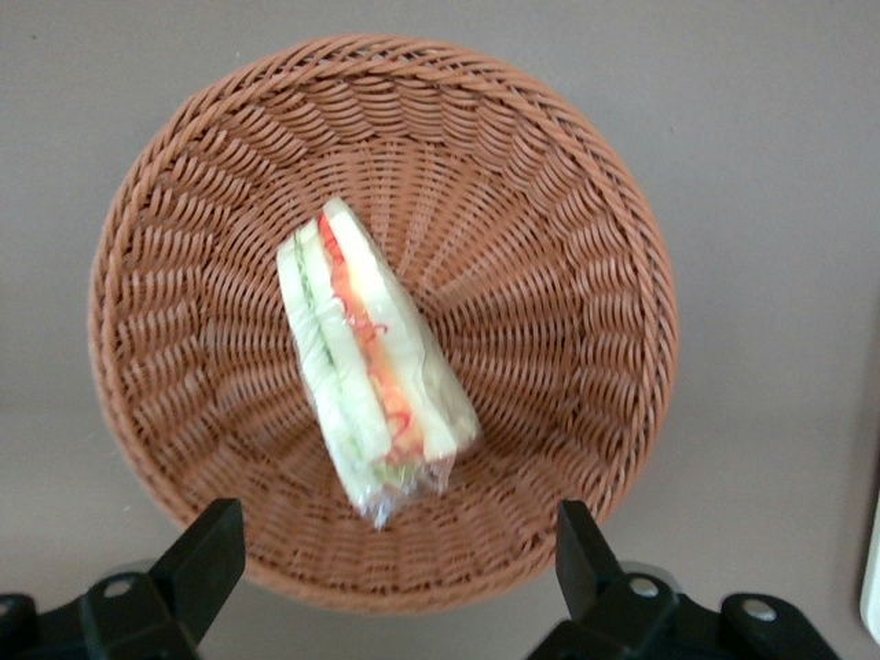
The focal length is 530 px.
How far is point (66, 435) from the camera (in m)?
0.332
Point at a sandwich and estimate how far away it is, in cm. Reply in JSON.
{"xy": [371, 360], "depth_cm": 21.8}
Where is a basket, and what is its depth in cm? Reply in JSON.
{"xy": [578, 206], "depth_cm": 26.5}
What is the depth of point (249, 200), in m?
0.283
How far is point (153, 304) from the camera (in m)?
0.272
